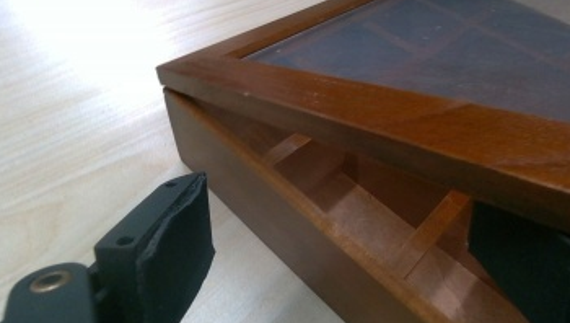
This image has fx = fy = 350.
<question>Do you have the box in sight? Reply YES or NO.</question>
<answer>YES</answer>
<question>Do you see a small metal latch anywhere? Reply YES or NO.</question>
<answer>NO</answer>
<question>Between point (233, 232) and point (341, 255), what's closest to the camera?</question>
<answer>point (341, 255)</answer>
<question>Measure the straight-line distance from point (254, 97) to point (393, 222). A rough figure will do.</question>
<answer>11 centimeters</answer>
